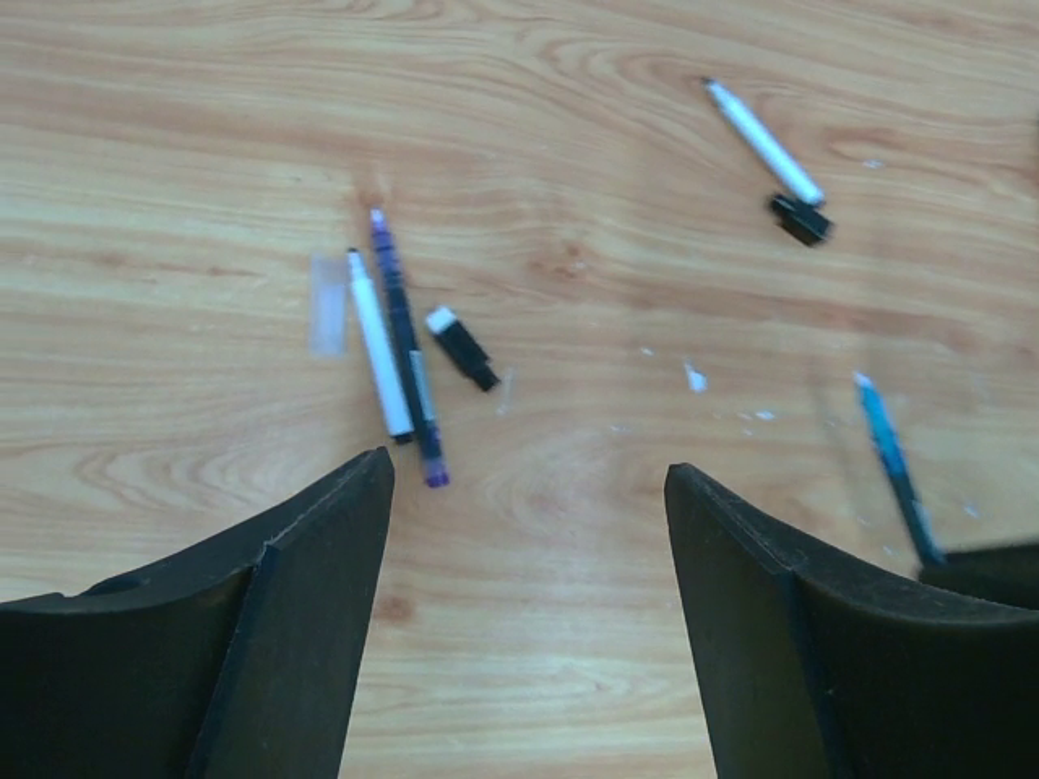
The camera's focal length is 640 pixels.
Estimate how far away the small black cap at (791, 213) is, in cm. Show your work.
Real size: about 3.4 cm
Endpoints: (772, 200), (826, 238)
Size in pixels = sqrt((826 - 772)^2 + (238 - 200)^2) = 66 px
Depth = focal length * real size / size in pixels = 640 * 3.4 / 66 = 33.0 cm
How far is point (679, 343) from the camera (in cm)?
30.5
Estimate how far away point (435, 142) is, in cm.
28.1
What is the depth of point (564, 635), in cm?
28.5
